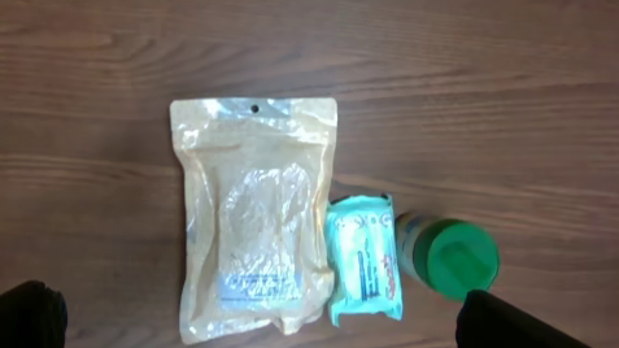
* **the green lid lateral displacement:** Right by 177mm
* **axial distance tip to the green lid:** 214mm
